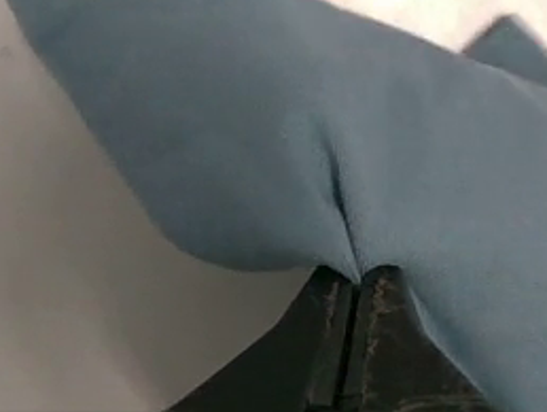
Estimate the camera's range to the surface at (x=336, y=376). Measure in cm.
The depth is 9.3 cm.
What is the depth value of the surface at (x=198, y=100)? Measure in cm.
19.9 cm.
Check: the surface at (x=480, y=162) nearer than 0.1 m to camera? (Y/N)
N
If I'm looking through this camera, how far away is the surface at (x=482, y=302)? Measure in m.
About 0.217 m from the camera.
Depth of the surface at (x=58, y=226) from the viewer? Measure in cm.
Maybe 26.0 cm.
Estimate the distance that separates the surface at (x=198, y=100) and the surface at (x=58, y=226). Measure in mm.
Somewhere around 82 mm.
